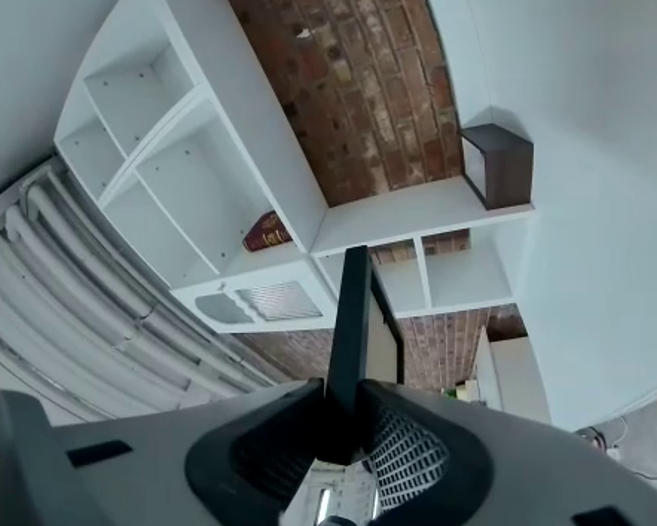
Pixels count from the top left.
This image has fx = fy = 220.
Tell me the distance between the camera and the point at 476,195. Give it in mm. Tell me briefly.
Answer:
Depth: 435 millimeters.
Where along the depth axis is the point at 159,192, counting from the camera in mm? Tell me briefly.
Answer:
It's about 505 millimeters away.
Say how much deeper the point at 229,376 sits than the point at 308,156. Give it in mm. Tell me briefly.
Answer:
I'd say 1065 millimeters.
how far between the point at 159,192 and the point at 476,195
Give it in mm. Tell me briefly.
Answer:
I get 779 millimeters.
How far back from the lens is the point at 146,147 in mm? Tell me briefly.
Answer:
About 403 millimeters.
Work out how far the point at 494,330 is from the camera's viewpoint. Give it in mm. Tell me briefly.
Answer:
Around 1064 millimeters.
Along the viewing direction, how far away is the point at 165,134 in mm? Tell me briefly.
Answer:
378 millimeters.
